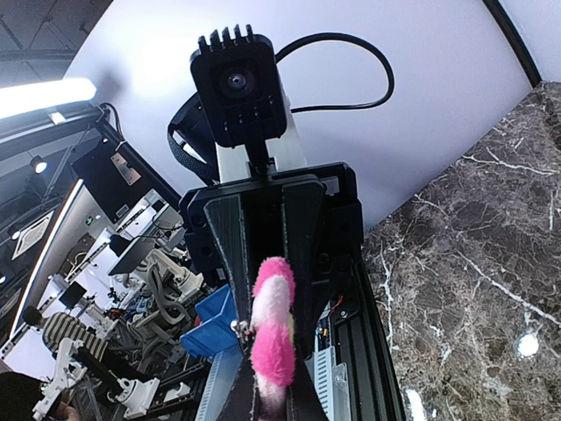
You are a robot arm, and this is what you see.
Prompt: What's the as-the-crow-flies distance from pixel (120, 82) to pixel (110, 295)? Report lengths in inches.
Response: 126.4 in

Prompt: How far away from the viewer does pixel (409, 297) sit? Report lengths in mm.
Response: 471 mm

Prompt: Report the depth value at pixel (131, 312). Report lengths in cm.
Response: 267.5 cm

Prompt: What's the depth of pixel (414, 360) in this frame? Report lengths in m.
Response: 0.368 m

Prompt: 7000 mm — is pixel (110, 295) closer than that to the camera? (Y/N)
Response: Y

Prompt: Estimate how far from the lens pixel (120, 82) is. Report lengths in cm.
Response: 68.9 cm

